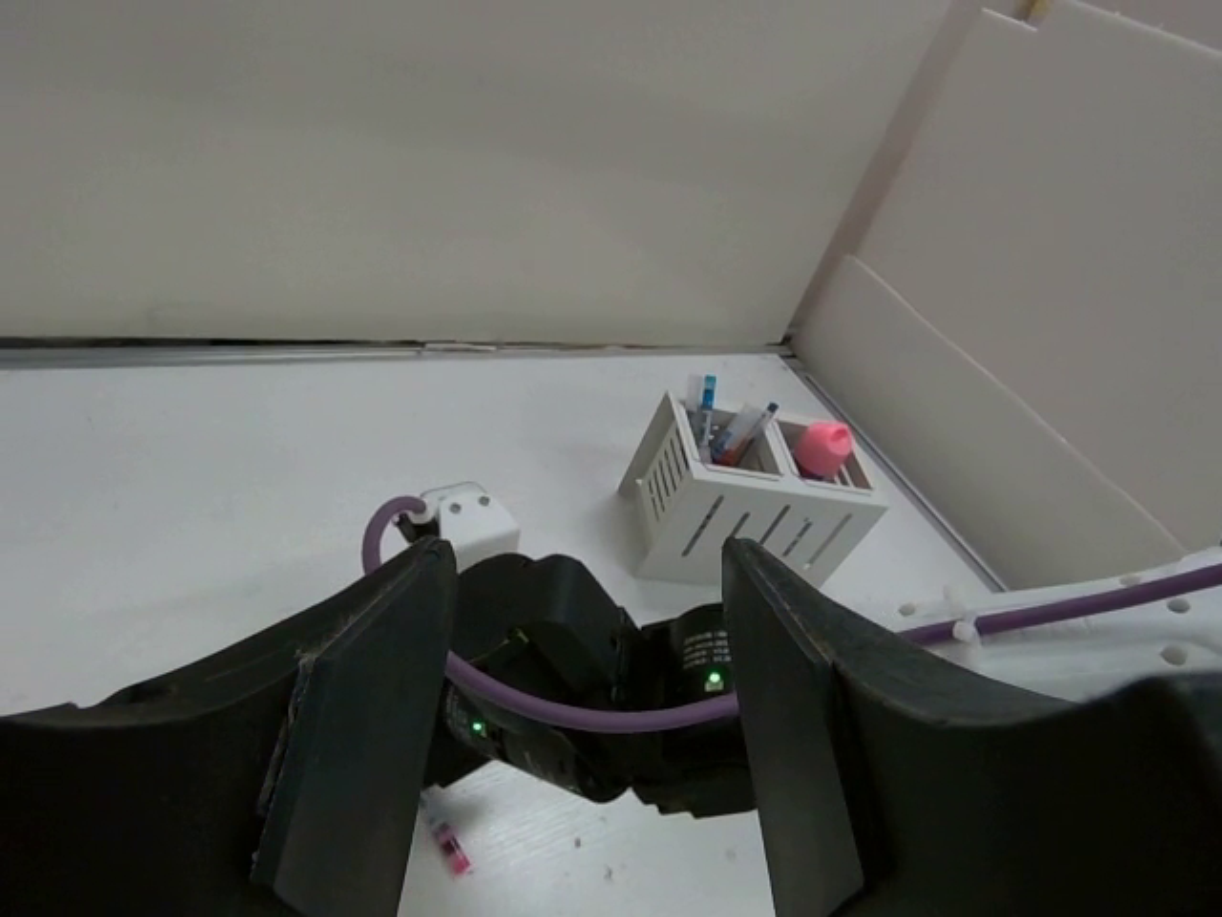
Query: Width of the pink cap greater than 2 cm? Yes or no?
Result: yes
